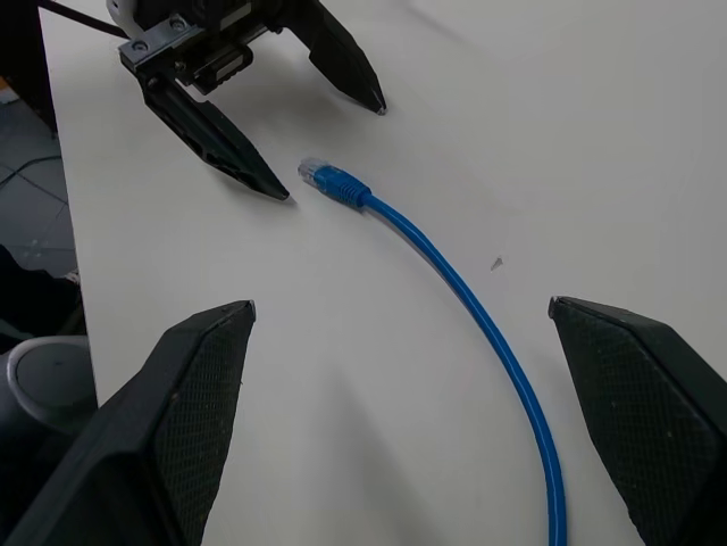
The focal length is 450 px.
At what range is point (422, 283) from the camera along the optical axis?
0.597 ft

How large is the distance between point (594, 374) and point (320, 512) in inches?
3.84

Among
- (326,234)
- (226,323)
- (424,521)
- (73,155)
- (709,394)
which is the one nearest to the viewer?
(709,394)

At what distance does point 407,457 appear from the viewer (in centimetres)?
14.7

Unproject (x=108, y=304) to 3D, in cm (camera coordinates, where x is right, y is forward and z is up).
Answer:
(-11.4, 20.2, -1.2)

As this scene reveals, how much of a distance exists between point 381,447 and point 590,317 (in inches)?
3.49

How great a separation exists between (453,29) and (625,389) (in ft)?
0.85

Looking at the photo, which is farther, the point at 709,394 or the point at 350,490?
the point at 350,490

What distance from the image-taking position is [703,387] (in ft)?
0.20

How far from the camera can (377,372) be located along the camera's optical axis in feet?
0.54

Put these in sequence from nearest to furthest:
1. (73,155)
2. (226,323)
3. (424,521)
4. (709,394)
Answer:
(709,394) → (226,323) → (424,521) → (73,155)

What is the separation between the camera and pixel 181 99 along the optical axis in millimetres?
196

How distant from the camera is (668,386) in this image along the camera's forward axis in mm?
64

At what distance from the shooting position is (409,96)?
0.803ft

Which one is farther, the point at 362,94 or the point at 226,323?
the point at 362,94

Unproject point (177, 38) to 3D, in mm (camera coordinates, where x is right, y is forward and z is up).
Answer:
(-78, 192, 103)

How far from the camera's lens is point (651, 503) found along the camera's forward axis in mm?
67

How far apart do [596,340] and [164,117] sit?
200 millimetres

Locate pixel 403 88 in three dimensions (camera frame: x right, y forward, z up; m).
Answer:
(0.025, 0.249, 0.105)

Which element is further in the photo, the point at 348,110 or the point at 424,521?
the point at 348,110

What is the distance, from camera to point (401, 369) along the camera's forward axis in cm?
16.4

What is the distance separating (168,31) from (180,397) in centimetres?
18.7
